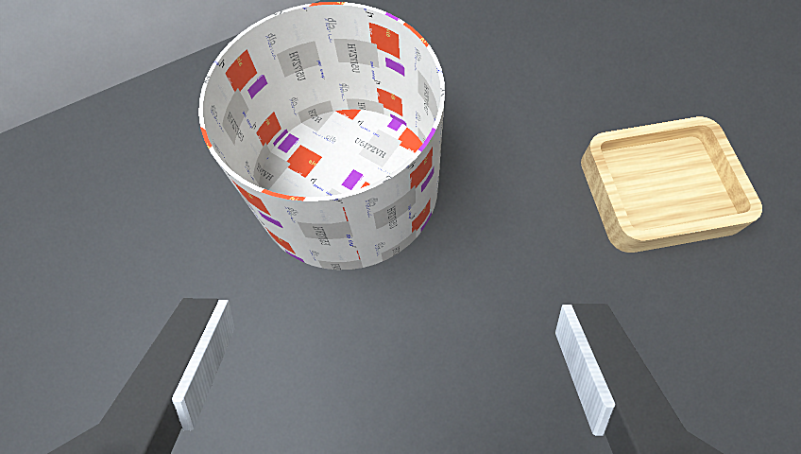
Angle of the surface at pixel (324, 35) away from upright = 0°
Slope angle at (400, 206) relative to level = 90°
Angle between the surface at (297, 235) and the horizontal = 90°
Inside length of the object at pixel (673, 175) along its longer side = 70 millimeters
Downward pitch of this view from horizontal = 66°
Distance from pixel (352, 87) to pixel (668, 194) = 204 millimeters
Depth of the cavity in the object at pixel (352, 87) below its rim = 87 millimeters
